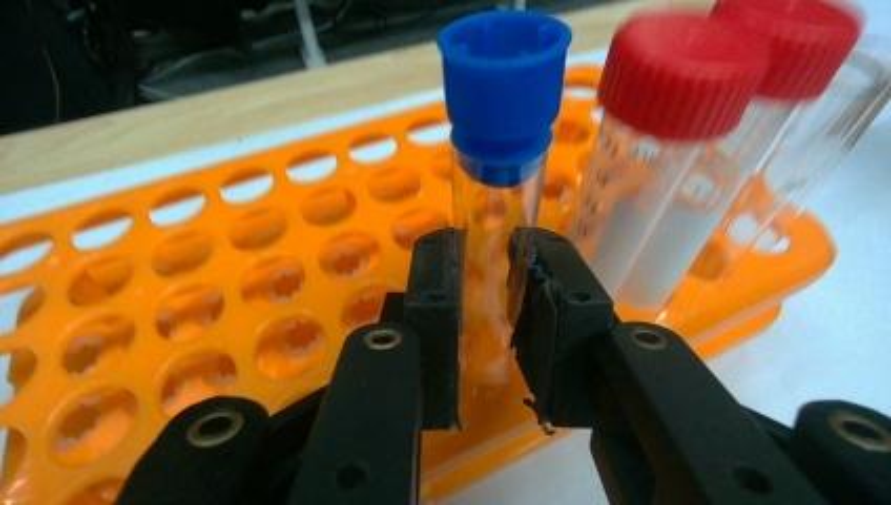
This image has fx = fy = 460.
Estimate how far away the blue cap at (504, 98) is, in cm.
5.6
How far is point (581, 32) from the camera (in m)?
0.364
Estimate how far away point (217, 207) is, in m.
0.147
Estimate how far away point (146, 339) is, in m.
0.117
